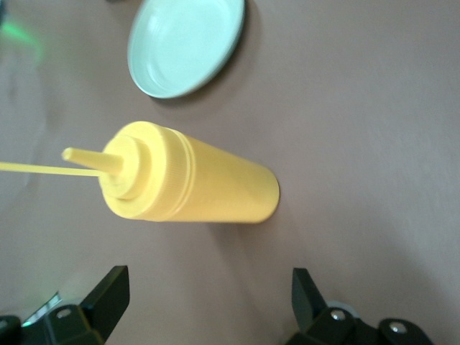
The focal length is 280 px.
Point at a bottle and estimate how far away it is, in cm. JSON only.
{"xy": [187, 183], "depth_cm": 16.5}
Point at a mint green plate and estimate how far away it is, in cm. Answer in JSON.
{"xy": [183, 43], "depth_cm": 39.3}
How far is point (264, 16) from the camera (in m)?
0.335
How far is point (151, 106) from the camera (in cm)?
41.8
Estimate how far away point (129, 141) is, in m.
0.161
